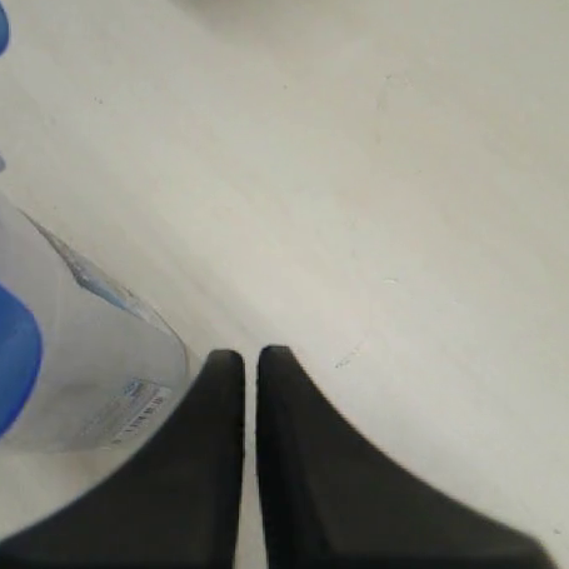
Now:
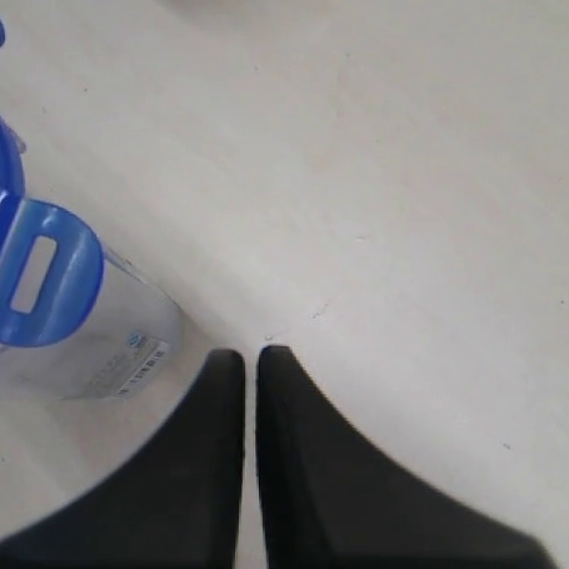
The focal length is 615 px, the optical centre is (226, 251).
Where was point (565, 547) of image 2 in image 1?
out of view
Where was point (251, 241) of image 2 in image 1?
[270, 275]
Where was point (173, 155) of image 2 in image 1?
[188, 175]
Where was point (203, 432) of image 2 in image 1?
on the gripper
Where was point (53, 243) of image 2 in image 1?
moved
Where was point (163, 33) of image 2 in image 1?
[185, 42]
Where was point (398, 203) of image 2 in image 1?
[438, 241]
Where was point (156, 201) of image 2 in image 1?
[168, 225]
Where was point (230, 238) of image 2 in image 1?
[247, 270]
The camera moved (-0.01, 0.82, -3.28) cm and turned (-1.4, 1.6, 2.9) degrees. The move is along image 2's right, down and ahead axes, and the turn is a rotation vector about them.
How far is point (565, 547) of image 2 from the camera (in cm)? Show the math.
Match in image 1: out of view, so can't triangulate
Estimated depth ≈ 25.9 cm
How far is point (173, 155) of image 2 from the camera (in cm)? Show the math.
Match in image 1: (188, 175)
Lens distortion: small
Without the rotation = (188, 175) rotated by (1.4, -1.6, -2.9) degrees = (166, 162)
Disparity in x = 166 − 173 = -7 px, too small to triangulate
Estimated depth ≈ 34.8 cm
